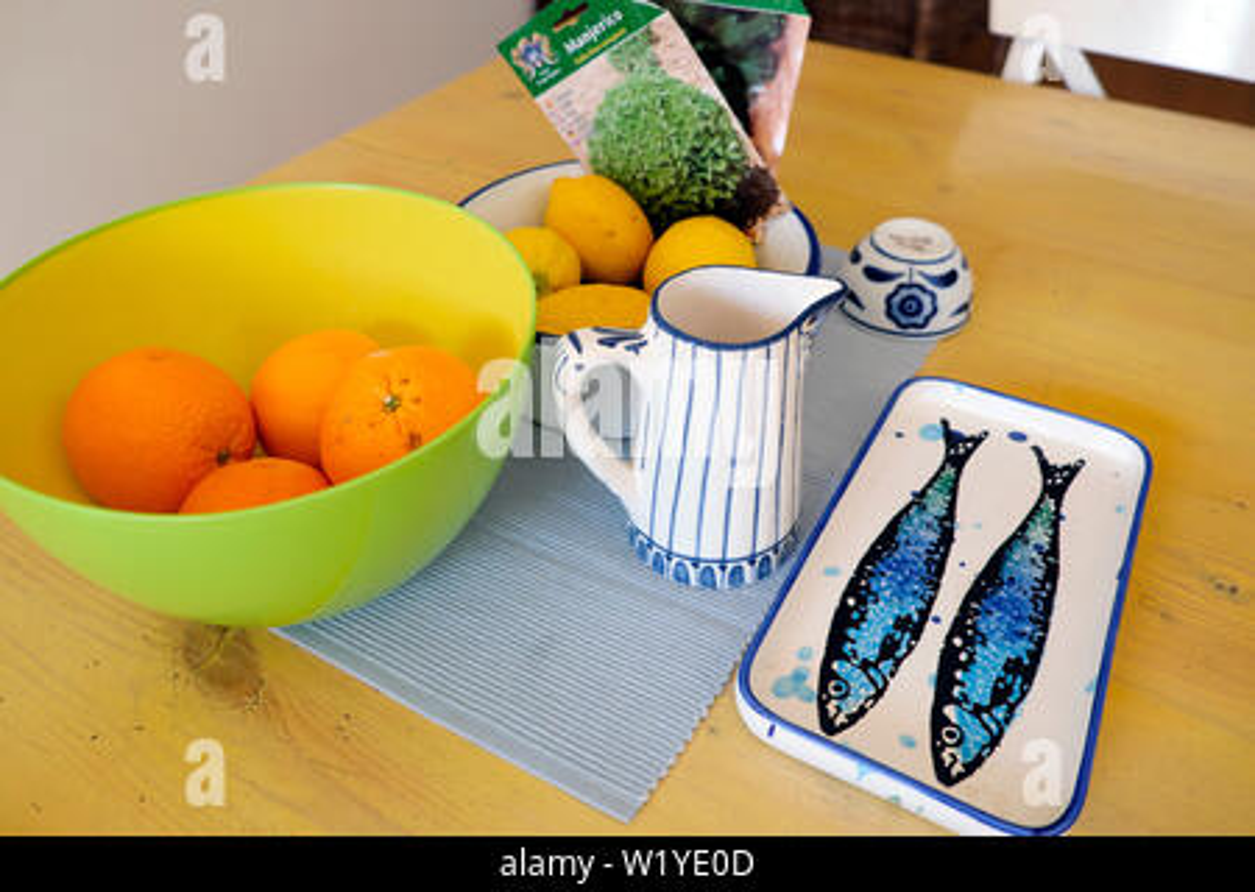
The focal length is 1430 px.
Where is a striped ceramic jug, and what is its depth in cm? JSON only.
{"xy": [704, 419], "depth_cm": 57.7}
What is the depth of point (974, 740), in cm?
56.3
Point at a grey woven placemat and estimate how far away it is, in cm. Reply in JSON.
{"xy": [589, 609], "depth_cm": 62.1}
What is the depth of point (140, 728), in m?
0.57
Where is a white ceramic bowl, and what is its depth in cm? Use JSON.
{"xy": [528, 210], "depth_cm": 78.0}
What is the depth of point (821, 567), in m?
0.63
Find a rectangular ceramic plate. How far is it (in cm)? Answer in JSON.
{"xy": [955, 609], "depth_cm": 61.2}
